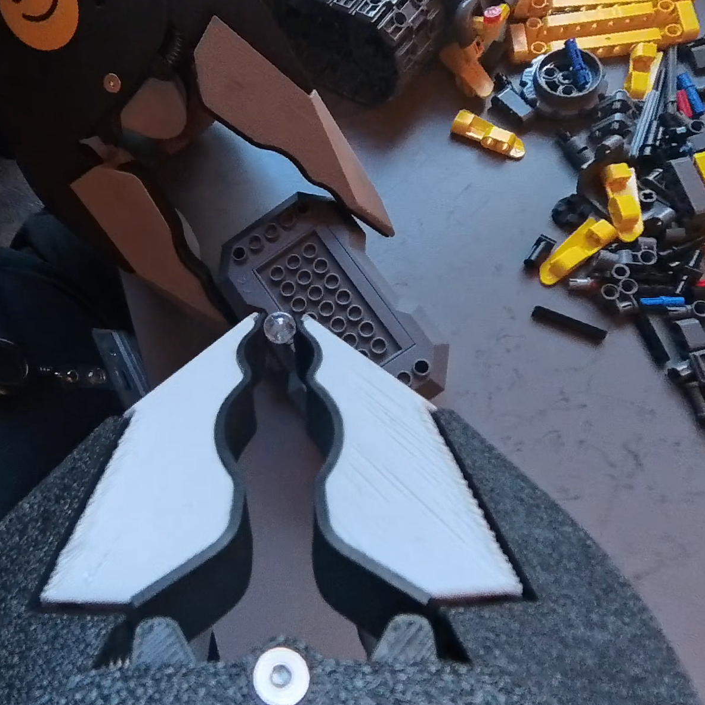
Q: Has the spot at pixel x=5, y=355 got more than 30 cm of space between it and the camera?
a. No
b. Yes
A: a. No
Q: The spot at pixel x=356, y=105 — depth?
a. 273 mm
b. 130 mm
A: a. 273 mm
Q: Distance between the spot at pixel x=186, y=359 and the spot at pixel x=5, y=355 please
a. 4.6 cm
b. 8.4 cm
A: b. 8.4 cm
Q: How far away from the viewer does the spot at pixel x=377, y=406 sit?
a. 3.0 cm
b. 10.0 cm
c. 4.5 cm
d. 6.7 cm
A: b. 10.0 cm
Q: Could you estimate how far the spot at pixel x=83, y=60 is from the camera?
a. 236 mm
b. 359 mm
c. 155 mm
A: c. 155 mm
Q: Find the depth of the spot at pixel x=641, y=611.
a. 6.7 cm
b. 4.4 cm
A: a. 6.7 cm
